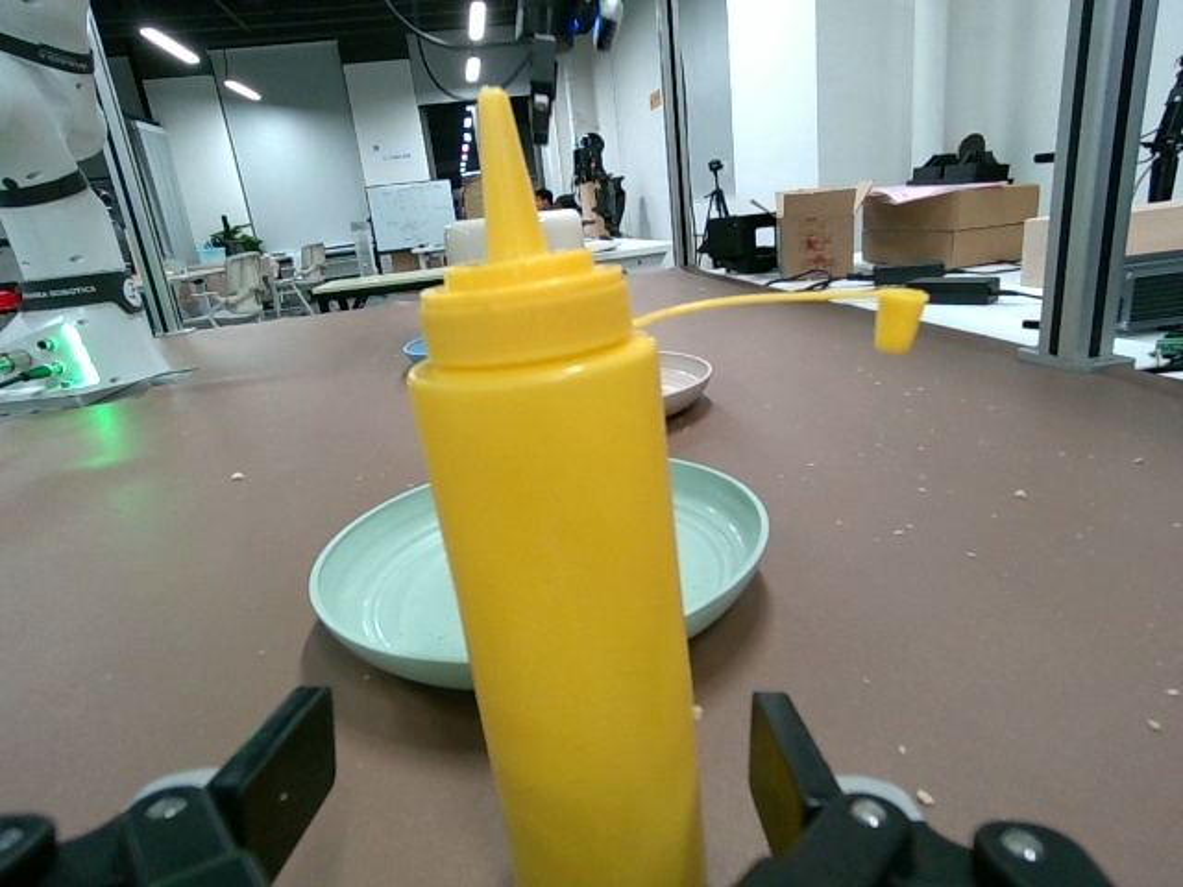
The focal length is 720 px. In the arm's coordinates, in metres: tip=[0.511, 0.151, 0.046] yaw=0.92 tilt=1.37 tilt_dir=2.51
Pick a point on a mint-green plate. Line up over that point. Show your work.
Mint-green plate: at (379, 586)
Spot straight below the gripper: (577, 879)
Gap right in the image ~ -0.088 m
Gap up in the image ~ 0.148 m
Image right, in the arm's axes = (cos(yaw), sin(yaw)) = (cos(0.92), sin(0.92)) = (0.606, 0.796)
Image up, in the arm's axes = (-sin(yaw), cos(yaw)) = (-0.796, 0.606)
Move = gap right * image right + gap up * image up = -0.088 * (0.606, 0.796) + 0.148 * (-0.796, 0.606) = (-0.171, 0.020) m
New position = tip + move = (0.511, 0.151) + (-0.171, 0.020) = (0.340, 0.171) m
Length of the move = sqrt((-0.171)**2 + 0.020**2) = 0.172 m
Lined up to begin with (within 0.02 m)? 0.172 >= 0.02, so no
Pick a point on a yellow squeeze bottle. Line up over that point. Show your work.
Yellow squeeze bottle: at (536, 388)
Spot straight below the gripper: (577, 879)
Gap right in the image ~ 0.011 m (measured in the arm's xy plane; from this camera angle, the point appears left of the landing spot)
Gap up in the image ~ -0.027 m (measured in the arm's xy plane; from this camera angle, the point appears above the landing spot)
Image right, in the arm's axes = (cos(yaw), sin(yaw)) = (cos(0.92), sin(0.92)) = (0.606, 0.796)
Image up, in the arm's axes = (-sin(yaw), cos(yaw)) = (-0.796, 0.606)
Move = gap right * image right + gap up * image up = 0.011 * (0.606, 0.796) + (-0.027) * (-0.796, 0.606) = (0.028, -0.008) m
New position = tip + move = (0.511, 0.151) + (0.028, -0.008) = (0.539, 0.143) m
Length of the move = sqrt(0.028**2 + (-0.008)**2) = 0.029 m
Lined up to begin with (within 0.02 m)? 0.029 >= 0.02, so no
